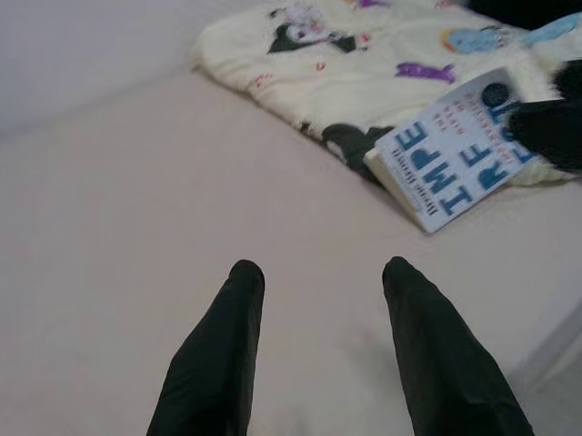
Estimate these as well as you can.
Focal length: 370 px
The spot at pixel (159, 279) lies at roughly 45.3cm from the camera.
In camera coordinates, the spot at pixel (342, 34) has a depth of 78.1cm.
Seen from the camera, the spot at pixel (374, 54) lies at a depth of 70.6cm.
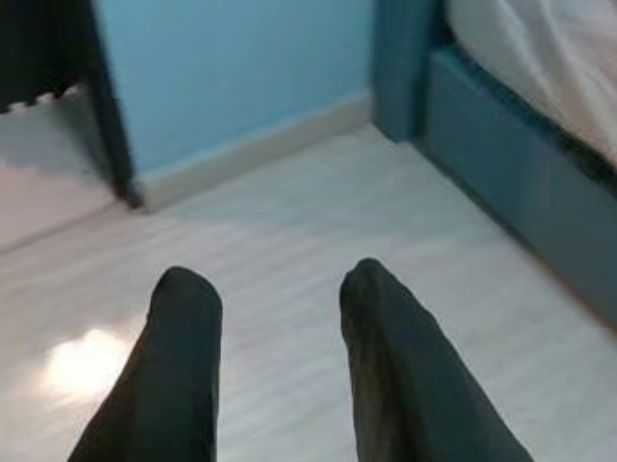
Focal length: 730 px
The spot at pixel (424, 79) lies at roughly 105.7cm from the camera.
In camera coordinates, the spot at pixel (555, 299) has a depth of 99.4cm.
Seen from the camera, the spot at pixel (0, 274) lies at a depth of 102.5cm.
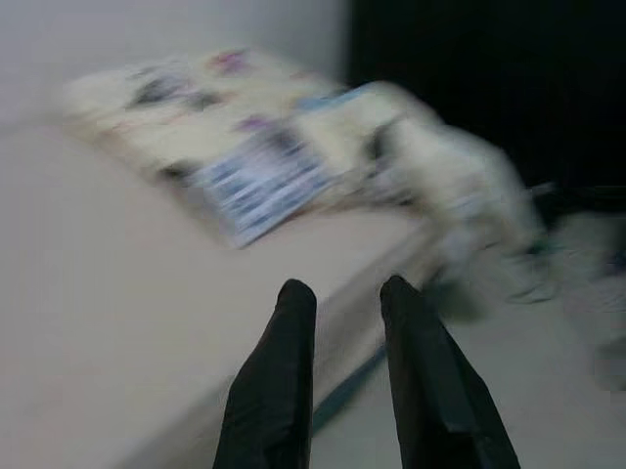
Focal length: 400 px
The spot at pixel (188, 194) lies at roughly 72.7cm from the camera.
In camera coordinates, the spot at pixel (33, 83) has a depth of 88.5cm.
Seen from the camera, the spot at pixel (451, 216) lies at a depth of 70.1cm.
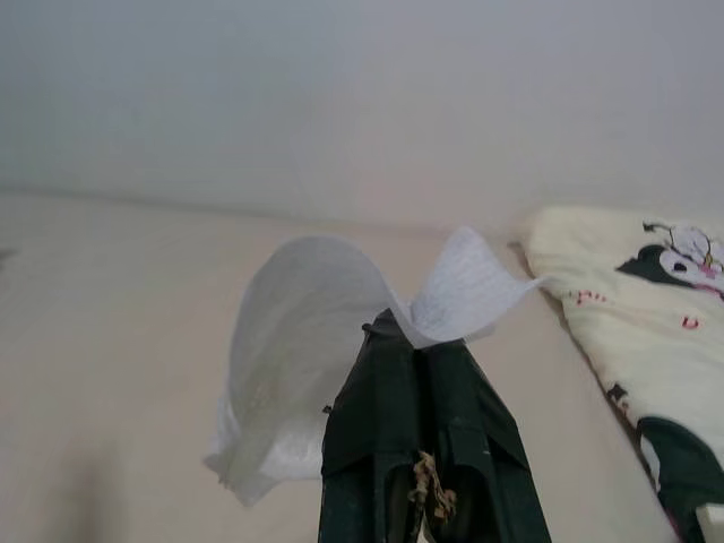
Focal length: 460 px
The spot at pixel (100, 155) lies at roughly 86.5cm from the camera.
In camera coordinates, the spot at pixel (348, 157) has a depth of 82.1cm.
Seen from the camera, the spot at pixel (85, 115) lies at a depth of 83.6cm.
